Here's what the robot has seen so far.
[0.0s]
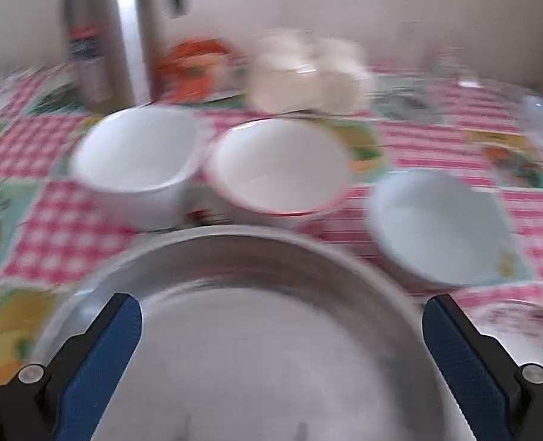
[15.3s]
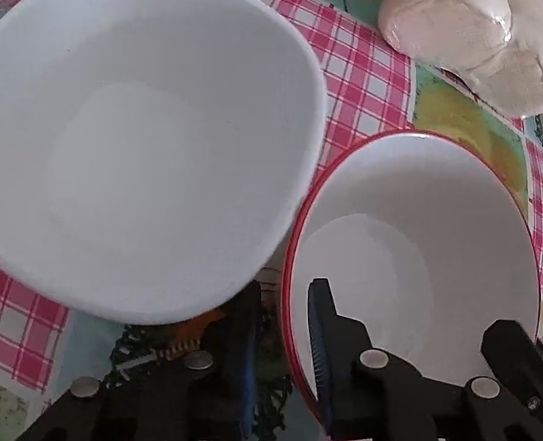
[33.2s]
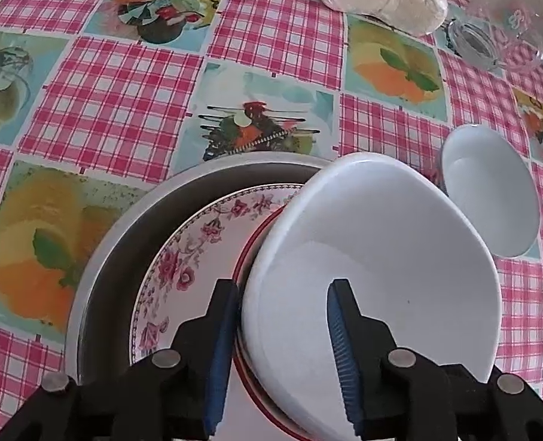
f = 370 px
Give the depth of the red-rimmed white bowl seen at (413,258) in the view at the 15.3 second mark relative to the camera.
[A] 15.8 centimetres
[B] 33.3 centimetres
[A] 15.8 centimetres
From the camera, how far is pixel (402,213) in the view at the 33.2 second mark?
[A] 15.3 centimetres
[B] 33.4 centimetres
[A] 15.3 centimetres
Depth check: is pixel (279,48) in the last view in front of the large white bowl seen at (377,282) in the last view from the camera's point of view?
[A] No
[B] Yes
[A] No
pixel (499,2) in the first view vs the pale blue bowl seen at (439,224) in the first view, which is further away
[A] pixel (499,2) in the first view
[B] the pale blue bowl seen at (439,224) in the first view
[A] pixel (499,2) in the first view
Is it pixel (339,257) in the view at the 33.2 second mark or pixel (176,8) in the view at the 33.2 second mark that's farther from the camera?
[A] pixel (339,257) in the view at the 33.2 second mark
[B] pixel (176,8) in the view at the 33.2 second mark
[B] pixel (176,8) in the view at the 33.2 second mark
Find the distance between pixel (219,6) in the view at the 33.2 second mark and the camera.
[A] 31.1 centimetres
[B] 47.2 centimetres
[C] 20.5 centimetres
[A] 31.1 centimetres
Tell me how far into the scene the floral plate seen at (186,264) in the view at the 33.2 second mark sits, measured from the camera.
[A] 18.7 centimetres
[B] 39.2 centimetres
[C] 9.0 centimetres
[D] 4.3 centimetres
[A] 18.7 centimetres
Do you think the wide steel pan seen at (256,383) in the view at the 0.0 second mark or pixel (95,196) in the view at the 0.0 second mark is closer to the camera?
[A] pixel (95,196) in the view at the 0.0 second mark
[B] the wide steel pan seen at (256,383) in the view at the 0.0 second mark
[B] the wide steel pan seen at (256,383) in the view at the 0.0 second mark
